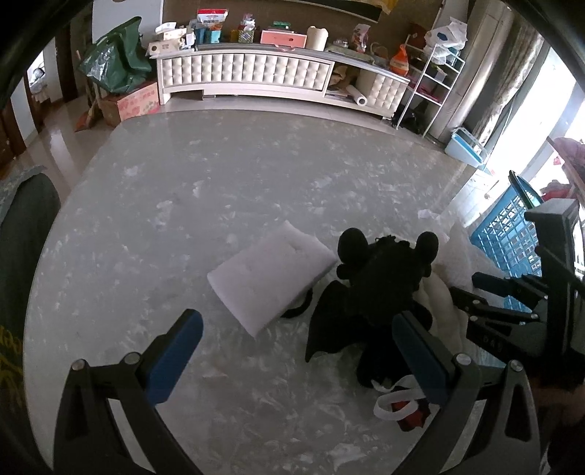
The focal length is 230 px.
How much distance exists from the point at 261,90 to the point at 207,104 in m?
0.340

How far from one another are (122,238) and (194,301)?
10.2 centimetres

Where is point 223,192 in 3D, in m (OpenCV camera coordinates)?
(-0.074, -0.055, 0.220)

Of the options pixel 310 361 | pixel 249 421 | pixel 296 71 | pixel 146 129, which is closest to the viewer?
pixel 249 421

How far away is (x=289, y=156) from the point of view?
0.271 m

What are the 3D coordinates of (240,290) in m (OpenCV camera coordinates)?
(-0.038, 0.032, 0.151)

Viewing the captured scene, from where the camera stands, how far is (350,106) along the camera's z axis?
50.90 inches

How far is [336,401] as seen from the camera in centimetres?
13.7

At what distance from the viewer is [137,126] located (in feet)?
0.858

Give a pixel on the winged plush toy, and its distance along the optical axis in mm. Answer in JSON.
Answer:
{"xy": [380, 292], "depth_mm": 147}

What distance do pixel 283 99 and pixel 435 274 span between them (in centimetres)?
144.9

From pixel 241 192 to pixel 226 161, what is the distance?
57mm

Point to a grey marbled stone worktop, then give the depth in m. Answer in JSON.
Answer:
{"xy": [226, 190], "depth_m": 0.221}

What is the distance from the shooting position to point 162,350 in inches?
2.62

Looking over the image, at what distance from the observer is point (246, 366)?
14.1 cm

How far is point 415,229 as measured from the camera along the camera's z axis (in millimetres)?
248

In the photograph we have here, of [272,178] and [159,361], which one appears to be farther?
[272,178]

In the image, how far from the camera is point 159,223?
186 millimetres

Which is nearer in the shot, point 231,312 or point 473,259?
point 231,312
